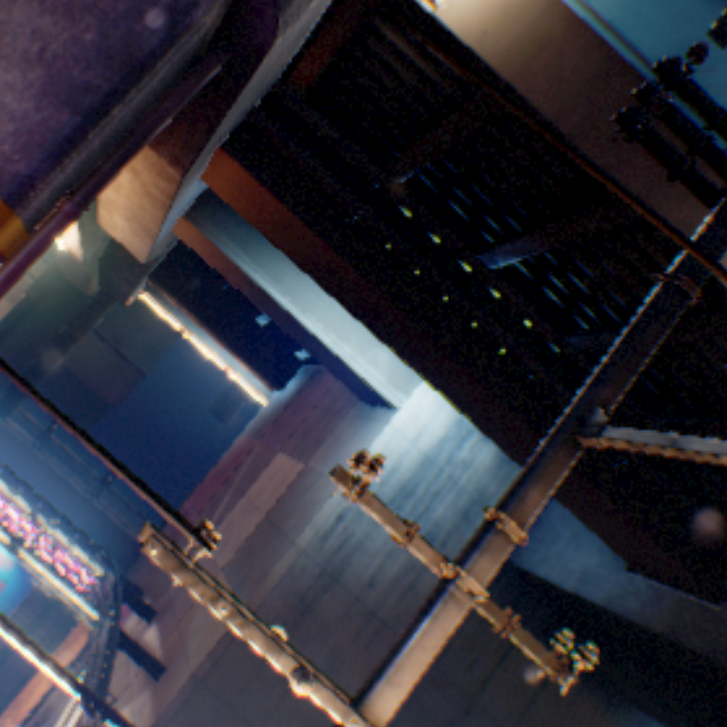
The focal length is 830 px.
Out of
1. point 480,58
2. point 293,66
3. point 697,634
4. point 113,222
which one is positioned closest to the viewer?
point 480,58

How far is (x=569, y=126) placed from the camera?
8.54 meters

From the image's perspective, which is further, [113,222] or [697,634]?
[113,222]

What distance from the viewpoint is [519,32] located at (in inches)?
330

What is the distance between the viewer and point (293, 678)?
169 inches

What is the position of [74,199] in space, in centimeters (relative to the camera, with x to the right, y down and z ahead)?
(-264, -150, 715)

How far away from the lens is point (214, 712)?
16262 mm

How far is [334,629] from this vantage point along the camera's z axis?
55.7 feet

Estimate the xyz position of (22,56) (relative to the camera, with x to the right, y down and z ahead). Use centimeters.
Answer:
(-277, -250, 619)

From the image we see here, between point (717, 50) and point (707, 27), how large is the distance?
0.27 m

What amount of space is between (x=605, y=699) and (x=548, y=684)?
50.8 inches

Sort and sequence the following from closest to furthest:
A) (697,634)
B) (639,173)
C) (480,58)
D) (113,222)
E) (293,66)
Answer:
(480,58) → (639,173) → (293,66) → (697,634) → (113,222)

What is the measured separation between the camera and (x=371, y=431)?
17.8 meters

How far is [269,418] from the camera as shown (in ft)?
87.0

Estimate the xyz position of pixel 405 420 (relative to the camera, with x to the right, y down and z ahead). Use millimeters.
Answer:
(714, 1044, 17406)

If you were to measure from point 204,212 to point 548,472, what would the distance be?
12.5 m

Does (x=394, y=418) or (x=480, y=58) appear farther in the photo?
(x=394, y=418)

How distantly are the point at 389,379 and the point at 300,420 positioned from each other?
6.30 meters

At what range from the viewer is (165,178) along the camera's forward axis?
10.6m

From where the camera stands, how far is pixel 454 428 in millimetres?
17745

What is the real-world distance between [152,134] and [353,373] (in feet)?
34.4

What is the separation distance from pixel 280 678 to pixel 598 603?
6020mm
